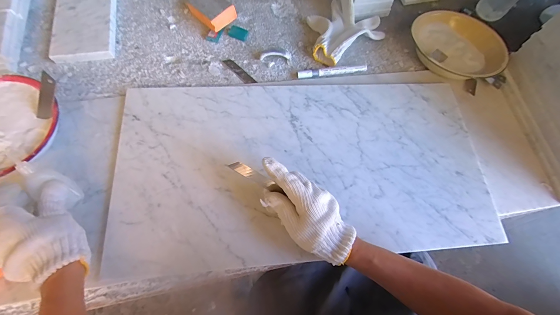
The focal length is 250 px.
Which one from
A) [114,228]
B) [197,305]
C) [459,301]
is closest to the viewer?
[459,301]

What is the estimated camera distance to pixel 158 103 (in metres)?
0.44

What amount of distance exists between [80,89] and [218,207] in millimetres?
354

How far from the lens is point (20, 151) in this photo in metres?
0.37

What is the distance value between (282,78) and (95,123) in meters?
0.35

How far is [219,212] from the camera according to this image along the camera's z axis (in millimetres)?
379

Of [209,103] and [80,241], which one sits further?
[209,103]

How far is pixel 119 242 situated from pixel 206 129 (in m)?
0.21

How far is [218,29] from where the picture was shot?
524 millimetres

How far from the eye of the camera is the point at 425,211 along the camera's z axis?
411mm

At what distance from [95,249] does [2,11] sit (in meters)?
0.49

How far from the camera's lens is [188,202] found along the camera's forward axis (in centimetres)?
38.2

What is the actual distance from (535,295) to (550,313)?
10.6cm

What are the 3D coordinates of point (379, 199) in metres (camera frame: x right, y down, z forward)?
(0.161, 0.068, 0.408)

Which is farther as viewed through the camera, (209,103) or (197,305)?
(197,305)

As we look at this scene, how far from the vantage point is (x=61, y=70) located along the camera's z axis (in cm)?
48.1

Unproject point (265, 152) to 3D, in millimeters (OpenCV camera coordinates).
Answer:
(-25, -9, 422)

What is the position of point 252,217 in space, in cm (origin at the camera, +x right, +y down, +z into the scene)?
(-4.2, 9.0, 37.9)

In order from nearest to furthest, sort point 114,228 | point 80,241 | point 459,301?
point 459,301 → point 80,241 → point 114,228

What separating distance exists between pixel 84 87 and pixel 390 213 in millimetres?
586

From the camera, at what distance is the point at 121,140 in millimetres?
414

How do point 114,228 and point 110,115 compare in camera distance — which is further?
point 110,115

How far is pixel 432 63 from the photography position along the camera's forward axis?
49.4 cm
